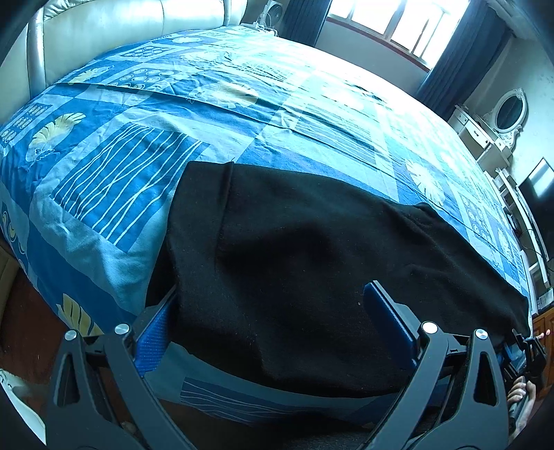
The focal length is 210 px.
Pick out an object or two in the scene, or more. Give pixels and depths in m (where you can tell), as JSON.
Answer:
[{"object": "blue patterned bedspread", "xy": [242, 104], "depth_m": 0.316}, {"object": "oval mirror", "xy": [508, 111]}, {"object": "black pants", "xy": [311, 256], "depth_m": 0.161}, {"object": "cream leather headboard", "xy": [120, 31]}, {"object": "window", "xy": [397, 20]}]

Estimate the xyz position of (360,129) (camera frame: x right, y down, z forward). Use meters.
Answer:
(0.169, -0.190, 0.378)

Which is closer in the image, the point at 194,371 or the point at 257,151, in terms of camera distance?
the point at 194,371

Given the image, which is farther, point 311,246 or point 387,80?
point 387,80

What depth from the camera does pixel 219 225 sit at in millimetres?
155

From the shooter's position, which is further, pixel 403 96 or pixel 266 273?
pixel 403 96

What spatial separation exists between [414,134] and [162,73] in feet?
2.351

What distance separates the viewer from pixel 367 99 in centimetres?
55.7

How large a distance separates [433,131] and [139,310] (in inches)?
42.89

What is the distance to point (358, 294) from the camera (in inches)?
5.89

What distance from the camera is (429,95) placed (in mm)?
1965

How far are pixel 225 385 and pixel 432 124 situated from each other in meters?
1.244

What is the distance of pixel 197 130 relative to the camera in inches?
9.66

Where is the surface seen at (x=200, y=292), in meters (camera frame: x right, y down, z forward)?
(-0.044, 0.040, 0.115)

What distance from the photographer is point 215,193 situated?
0.169 m

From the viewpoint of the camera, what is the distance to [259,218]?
165mm

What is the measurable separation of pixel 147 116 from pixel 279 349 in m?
0.334

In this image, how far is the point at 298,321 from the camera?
0.132 m
